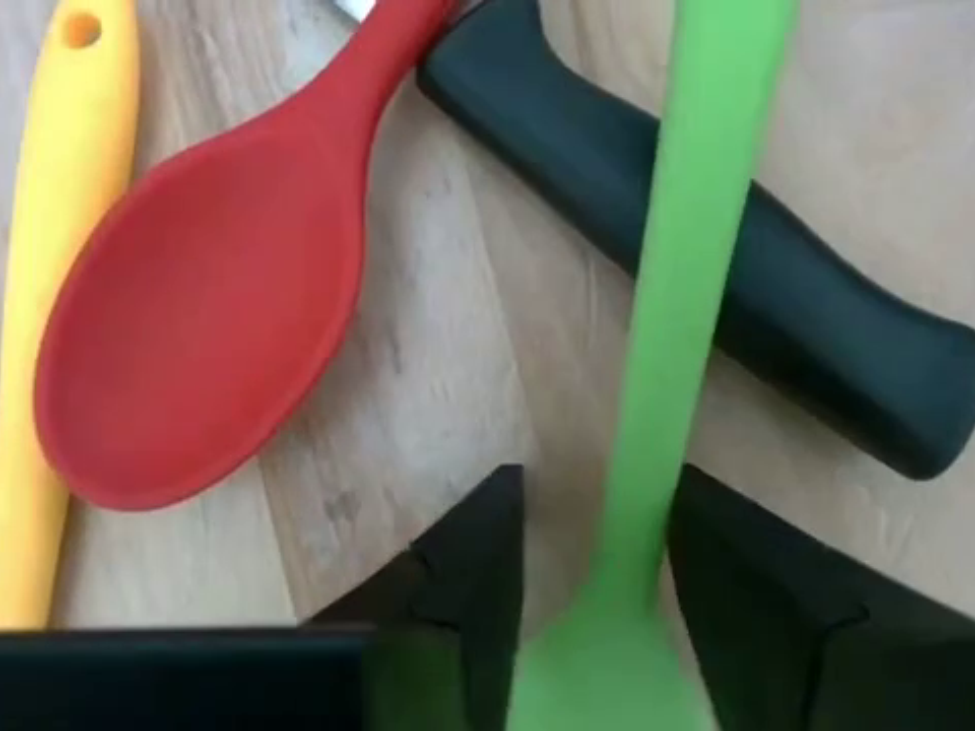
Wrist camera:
What would it take, sideways and vertically, for the arm to point at the yellow utensil? Answer: Left: 7.8 cm and up: 6.1 cm.
how far in front of the tool tip is the yellow utensil, along the approach Answer: 1.0 cm.
I need to point straight at the knife at column 874, row 362. How much left/right, how much up/down? Answer: Right: 3.5 cm and up: 2.7 cm.
distance gripper fingertips→the red spoon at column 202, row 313? Answer: 6.5 cm.
Compute the depth of the knife at column 874, row 362 in camera coordinates. Answer: 8.6 cm.
